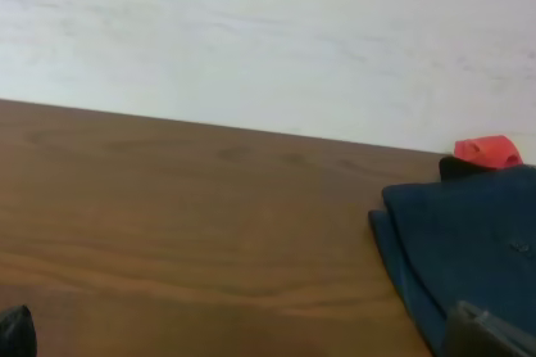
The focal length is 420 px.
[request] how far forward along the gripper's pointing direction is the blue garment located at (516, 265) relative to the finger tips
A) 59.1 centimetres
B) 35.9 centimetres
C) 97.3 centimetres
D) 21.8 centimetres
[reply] D
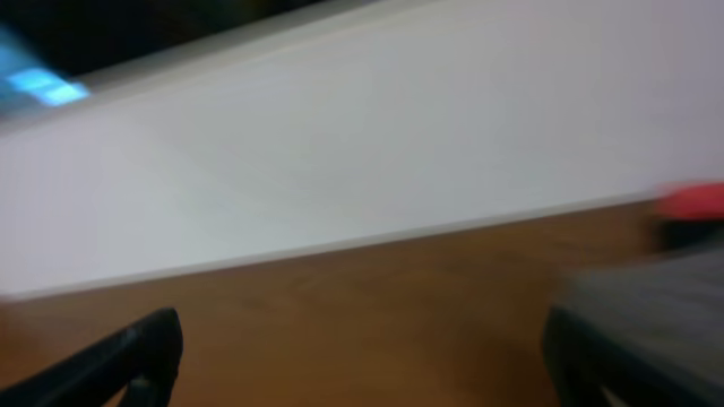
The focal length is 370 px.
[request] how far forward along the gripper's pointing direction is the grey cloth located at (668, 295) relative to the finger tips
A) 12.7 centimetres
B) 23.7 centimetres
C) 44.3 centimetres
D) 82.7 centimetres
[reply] B
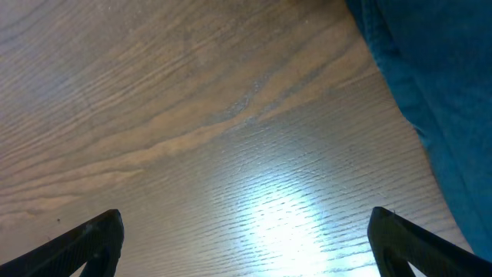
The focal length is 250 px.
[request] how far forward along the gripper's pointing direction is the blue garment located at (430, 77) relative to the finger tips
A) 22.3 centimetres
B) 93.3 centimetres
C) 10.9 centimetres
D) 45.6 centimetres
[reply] C
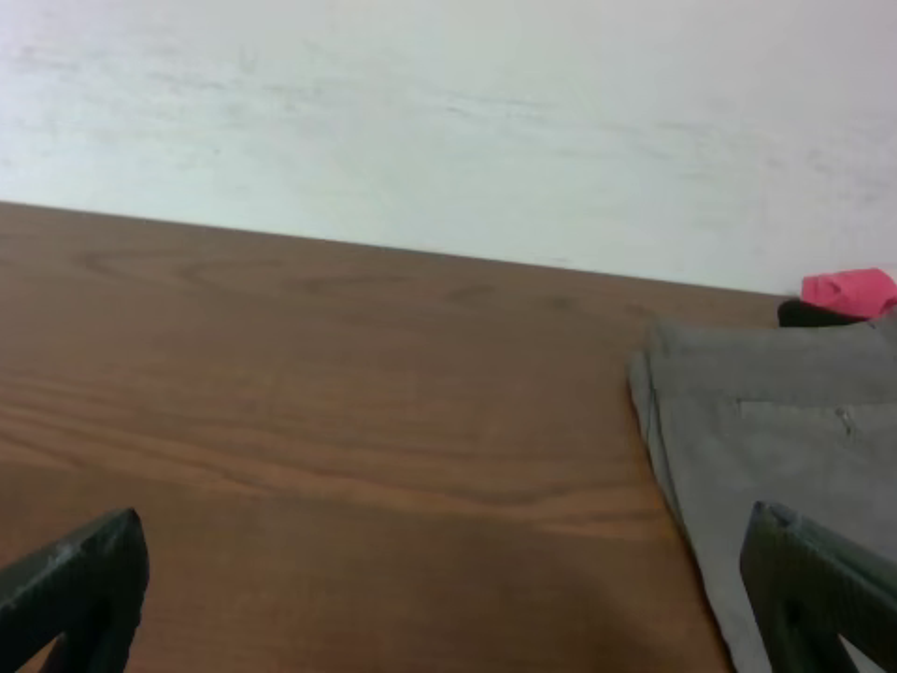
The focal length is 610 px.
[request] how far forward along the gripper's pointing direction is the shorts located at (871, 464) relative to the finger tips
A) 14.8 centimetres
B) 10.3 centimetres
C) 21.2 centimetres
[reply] C
